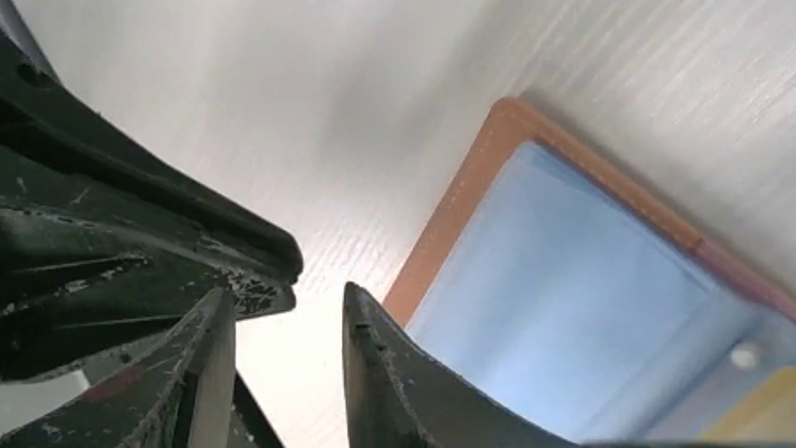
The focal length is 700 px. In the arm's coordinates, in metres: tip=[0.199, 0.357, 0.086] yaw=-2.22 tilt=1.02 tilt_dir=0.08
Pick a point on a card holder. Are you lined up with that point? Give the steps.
Card holder: pixel (552, 282)
Spot straight below the gripper: (479, 248)
Offset right in the image ≈ 0.024 m
Offset up in the image ≈ -0.004 m
Image right, in the arm's axes = (cos(yaw), sin(yaw)) = (cos(-2.22), sin(-2.22)) = (-0.605, -0.797)
Image up, in the arm's axes = (-sin(yaw), cos(yaw)) = (0.797, -0.605)
Move = offset right * image right + offset up * image up = 0.024 * (-0.605, -0.797) + (-0.004) * (0.797, -0.605) = (-0.018, -0.017) m
Target = tip + move = (0.199, 0.357) + (-0.018, -0.017) = (0.181, 0.340) m
Length of the move = sqrt((-0.018)^2 + (-0.017)^2) = 0.025 m
Lined up (within 0.02 m)? 0.025 >= 0.02, so no
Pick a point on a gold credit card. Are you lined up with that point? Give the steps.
Gold credit card: pixel (793, 409)
Spot straight below the gripper: (479, 248)
Offset right in the image ≈ 0.079 m
Offset up in the image ≈ -0.022 m
Image right, in the arm's axes = (cos(yaw), sin(yaw)) = (cos(-2.22), sin(-2.22)) = (-0.605, -0.797)
Image up, in the arm's axes = (-sin(yaw), cos(yaw)) = (0.797, -0.605)
Move = offset right * image right + offset up * image up = 0.079 * (-0.605, -0.797) + (-0.022) * (0.797, -0.605) = (-0.065, -0.050) m
Target = tip + move = (0.199, 0.357) + (-0.065, -0.050) = (0.134, 0.307) m
Length of the move = sqrt((-0.065)^2 + (-0.050)^2) = 0.082 m
Lined up (within 0.02 m)? 0.082 >= 0.02, so no
